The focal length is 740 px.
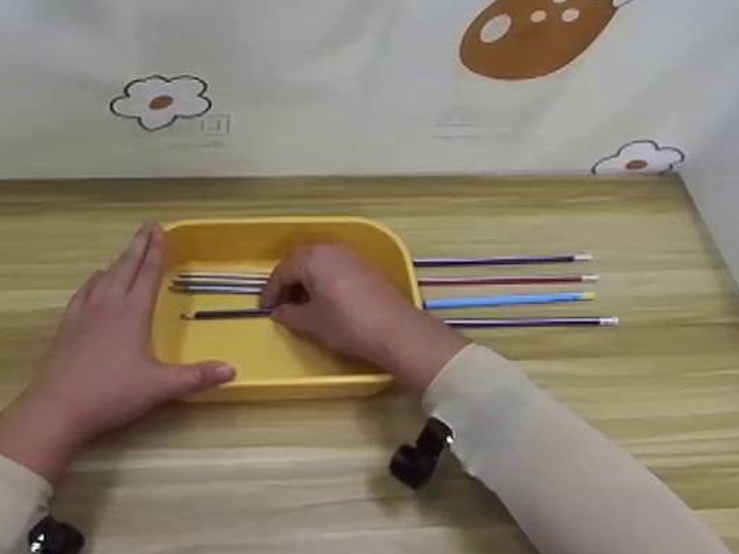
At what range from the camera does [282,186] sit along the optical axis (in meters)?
0.774

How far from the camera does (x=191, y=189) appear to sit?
75.1 centimetres

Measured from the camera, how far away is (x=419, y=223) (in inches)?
30.76

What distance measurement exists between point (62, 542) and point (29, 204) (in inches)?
13.23

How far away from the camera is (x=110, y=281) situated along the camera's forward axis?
1.971ft

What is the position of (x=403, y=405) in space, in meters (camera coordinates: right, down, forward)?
(0.028, 0.111, 0.667)

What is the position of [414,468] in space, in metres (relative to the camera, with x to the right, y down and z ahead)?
(0.032, 0.143, 0.586)

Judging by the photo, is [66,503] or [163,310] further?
[163,310]

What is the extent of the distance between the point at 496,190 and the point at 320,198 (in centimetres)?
19.8

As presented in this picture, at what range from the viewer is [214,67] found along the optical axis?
1.964 feet

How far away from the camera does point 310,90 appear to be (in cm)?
65.6

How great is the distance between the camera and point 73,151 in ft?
2.241

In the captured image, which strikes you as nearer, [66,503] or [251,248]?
[66,503]

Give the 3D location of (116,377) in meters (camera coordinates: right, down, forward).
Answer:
(-0.188, 0.075, 0.541)

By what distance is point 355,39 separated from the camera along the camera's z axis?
23.73 inches

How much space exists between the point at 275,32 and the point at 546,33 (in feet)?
0.750

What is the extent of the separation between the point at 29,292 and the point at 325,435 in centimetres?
30.1

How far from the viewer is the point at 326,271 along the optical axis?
0.615 meters

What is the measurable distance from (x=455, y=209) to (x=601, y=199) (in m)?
0.169

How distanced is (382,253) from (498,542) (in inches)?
9.84
